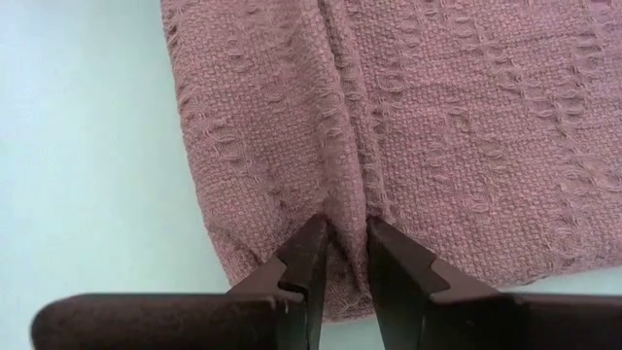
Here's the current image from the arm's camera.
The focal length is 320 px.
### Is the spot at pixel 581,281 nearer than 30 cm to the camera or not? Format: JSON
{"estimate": true}

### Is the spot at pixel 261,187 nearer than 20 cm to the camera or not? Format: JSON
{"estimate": true}

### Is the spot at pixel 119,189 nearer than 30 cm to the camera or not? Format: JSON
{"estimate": true}

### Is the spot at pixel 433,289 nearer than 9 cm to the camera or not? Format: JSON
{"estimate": true}

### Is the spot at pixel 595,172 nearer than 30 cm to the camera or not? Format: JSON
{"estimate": true}

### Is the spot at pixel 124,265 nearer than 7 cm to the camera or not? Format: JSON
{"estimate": false}

